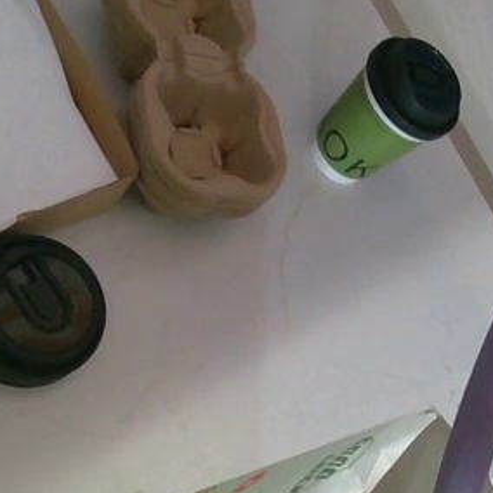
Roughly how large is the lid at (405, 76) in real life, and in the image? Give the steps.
Actual size: about 8.5 cm
Edges: (376, 47), (453, 124)
Size in the image = sqrt((453 - 376)^2 + (124 - 47)^2) = 109 px
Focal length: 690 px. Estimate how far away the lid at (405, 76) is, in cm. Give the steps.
Depth = focal length * actual size / size in the image = 690 * 8.5 / 109 = 53.8 cm
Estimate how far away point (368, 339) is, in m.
0.587
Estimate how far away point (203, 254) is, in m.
0.523
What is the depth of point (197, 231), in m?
0.526
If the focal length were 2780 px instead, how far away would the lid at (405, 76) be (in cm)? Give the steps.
Depth = focal length * actual size / size in the image = 2780 * 8.5 / 109 = 216.8 cm
